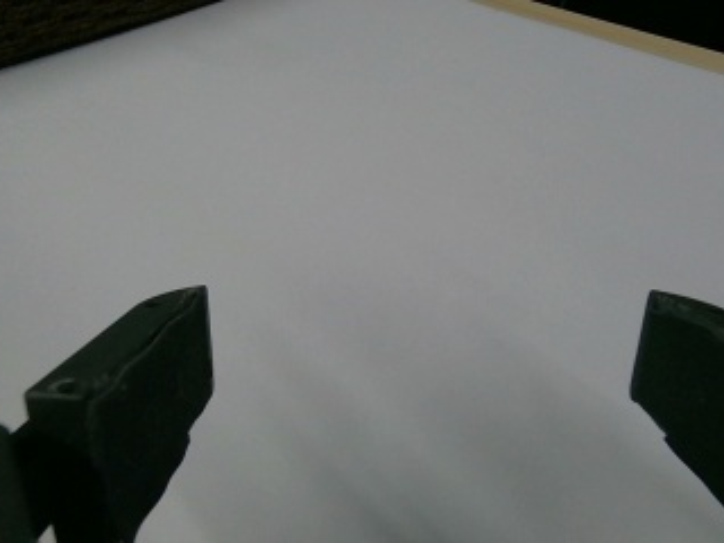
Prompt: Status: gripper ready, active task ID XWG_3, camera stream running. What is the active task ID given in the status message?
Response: The active task ID is XWG_3.

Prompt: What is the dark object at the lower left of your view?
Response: It is one of my gripper's fingers.

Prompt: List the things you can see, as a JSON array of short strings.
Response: ["left gripper finger", "right gripper finger", "white or light grey surface", "tan edge strip", "dark brown textured area", "black area"]

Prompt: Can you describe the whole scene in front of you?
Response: I'm looking at a smooth, plain white or light grey surface with nothing resting on the part I can see. My two dark gripper fingers are open at the lower left and lower right, casting soft shadows on the surface. At the top corners there is a dark brown textured area on the left and a tan edge with a black area beyond it on the right.

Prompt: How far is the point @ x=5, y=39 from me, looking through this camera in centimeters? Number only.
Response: 35.5

